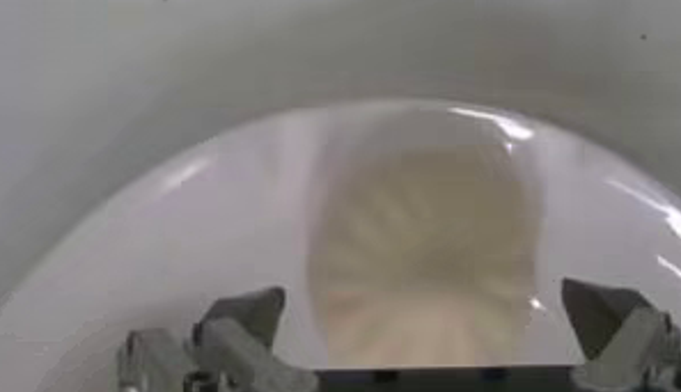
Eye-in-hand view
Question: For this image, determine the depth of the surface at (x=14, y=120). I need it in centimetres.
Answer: Roughly 30 centimetres

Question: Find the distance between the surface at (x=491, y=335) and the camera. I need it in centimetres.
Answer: Roughly 28 centimetres

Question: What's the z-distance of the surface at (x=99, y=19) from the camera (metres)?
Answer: Roughly 0.30 metres

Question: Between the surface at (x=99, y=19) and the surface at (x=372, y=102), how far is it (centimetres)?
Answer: Roughly 11 centimetres

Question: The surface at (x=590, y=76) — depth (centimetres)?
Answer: Roughly 30 centimetres

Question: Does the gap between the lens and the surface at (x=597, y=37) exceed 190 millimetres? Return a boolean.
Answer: True

